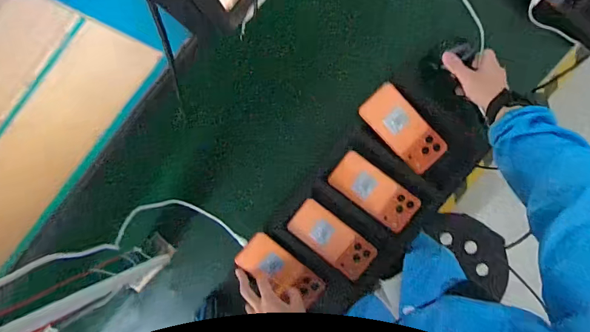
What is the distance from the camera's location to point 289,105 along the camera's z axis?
0.73 metres

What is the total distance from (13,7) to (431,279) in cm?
63.3

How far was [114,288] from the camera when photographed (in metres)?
0.65

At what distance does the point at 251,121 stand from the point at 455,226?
24.94 inches

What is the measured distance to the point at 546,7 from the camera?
0.74m

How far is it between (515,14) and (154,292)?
0.91m

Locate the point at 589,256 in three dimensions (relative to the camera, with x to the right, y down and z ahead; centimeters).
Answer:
(27.3, 8.4, 37.4)

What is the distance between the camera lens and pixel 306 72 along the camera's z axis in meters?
0.72

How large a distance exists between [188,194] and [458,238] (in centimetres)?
70.9

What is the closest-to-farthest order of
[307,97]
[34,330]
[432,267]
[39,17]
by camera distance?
[39,17] < [34,330] < [432,267] < [307,97]

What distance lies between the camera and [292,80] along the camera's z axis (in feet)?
2.37

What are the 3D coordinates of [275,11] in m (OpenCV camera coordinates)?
(-0.033, -0.260, 0.676)

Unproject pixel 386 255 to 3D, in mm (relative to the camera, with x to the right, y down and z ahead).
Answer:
(164, 161, 726)

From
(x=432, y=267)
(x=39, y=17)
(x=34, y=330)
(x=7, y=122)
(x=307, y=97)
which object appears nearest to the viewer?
(x=39, y=17)

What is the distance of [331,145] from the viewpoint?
29.47 inches

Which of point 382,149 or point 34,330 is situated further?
point 382,149

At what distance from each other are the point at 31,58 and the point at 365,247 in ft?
2.10

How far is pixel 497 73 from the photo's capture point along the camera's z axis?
0.65 meters

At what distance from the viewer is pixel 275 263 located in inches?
29.20

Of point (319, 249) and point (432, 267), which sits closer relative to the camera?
point (432, 267)

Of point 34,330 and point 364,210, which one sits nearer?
point 34,330

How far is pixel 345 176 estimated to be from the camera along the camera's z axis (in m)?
0.75

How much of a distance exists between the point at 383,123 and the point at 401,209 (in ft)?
0.52
